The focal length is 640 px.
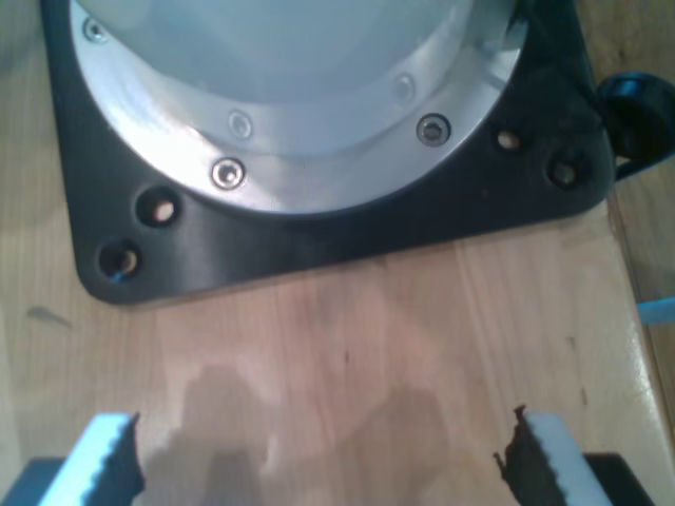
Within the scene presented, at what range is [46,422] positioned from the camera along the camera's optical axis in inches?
6.91

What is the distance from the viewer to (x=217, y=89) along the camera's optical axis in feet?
0.340

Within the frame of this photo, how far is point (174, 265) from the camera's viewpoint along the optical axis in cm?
17.4

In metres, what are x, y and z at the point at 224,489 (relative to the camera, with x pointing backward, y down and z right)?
(-0.171, 0.061, -0.030)

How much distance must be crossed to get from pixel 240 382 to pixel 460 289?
6.4 cm

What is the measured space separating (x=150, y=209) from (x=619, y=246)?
0.420 ft

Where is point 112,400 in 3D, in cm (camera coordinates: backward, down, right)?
(-17.5, 3.8, -6.1)

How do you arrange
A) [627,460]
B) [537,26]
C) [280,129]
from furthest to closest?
[627,460] > [537,26] > [280,129]

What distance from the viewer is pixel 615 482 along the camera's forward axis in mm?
111

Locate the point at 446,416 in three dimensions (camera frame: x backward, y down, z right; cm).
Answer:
(-17.0, 4.2, 2.8)

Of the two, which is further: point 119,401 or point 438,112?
point 119,401

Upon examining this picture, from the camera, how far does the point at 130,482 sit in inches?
4.79

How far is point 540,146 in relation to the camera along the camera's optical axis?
0.565 feet

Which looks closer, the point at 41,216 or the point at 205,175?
the point at 205,175

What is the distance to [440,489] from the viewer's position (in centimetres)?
16.8

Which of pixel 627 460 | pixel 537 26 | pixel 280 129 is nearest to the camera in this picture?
pixel 280 129

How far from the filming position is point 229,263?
17.4 centimetres

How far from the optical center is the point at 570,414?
6.62 inches

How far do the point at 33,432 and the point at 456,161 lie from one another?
134 mm

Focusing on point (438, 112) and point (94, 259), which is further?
point (94, 259)

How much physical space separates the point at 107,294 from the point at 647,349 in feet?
0.473

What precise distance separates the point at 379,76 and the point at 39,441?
0.137 m
